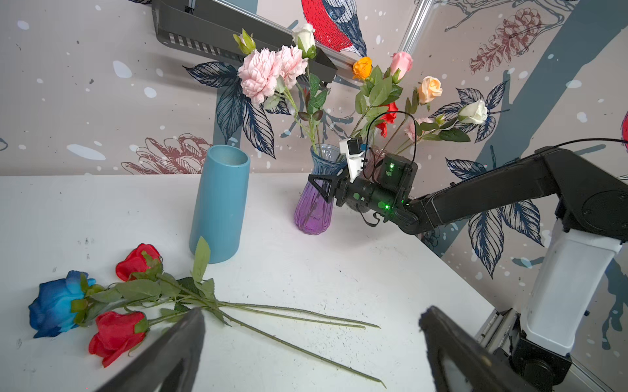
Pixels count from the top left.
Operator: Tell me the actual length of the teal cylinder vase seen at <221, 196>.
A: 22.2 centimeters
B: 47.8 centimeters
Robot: A
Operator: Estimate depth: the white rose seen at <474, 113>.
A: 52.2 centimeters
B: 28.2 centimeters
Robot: A
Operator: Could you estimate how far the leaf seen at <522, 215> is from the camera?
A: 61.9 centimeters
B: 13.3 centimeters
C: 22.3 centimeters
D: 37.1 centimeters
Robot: A
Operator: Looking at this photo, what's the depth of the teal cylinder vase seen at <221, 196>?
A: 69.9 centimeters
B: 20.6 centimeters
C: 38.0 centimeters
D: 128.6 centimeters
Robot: C
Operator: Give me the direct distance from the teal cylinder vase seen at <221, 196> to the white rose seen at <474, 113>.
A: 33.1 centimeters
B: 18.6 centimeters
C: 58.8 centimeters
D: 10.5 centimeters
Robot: C
